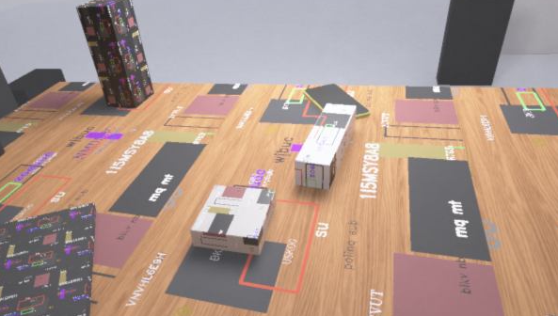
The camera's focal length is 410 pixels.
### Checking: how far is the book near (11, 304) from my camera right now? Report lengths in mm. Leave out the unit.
386

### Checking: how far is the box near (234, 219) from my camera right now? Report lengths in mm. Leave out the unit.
462

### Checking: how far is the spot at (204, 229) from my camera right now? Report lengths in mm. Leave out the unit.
449

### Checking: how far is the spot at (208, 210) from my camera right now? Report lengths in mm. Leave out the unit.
479

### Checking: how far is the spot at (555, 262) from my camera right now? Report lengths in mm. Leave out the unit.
428

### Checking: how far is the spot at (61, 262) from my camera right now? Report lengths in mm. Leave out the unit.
434

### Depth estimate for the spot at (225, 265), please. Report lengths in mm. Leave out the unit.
437

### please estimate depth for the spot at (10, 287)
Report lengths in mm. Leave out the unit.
405

